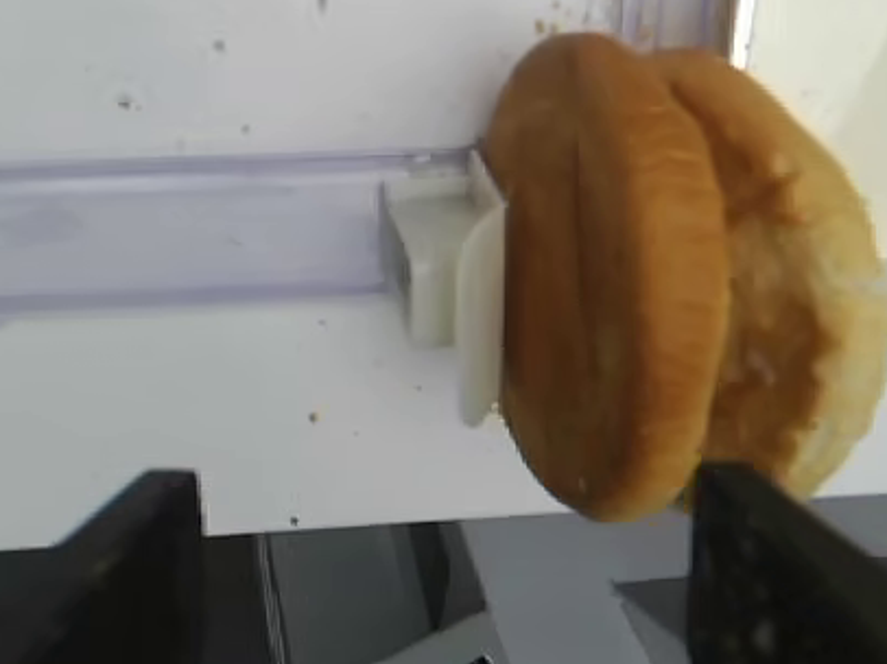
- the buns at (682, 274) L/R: Right.
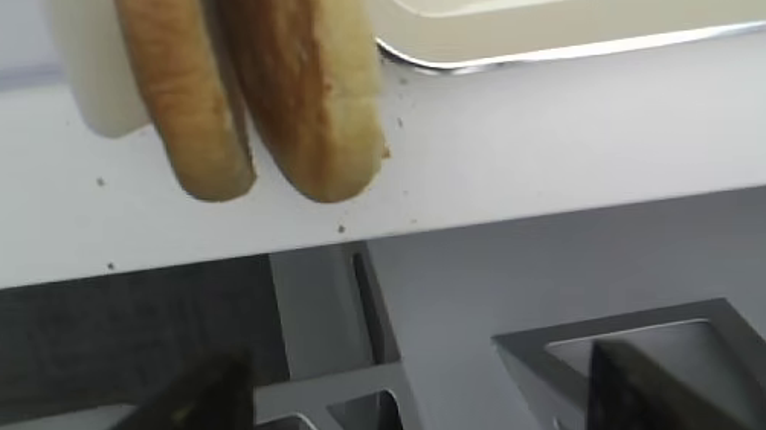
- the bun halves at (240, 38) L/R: Left.
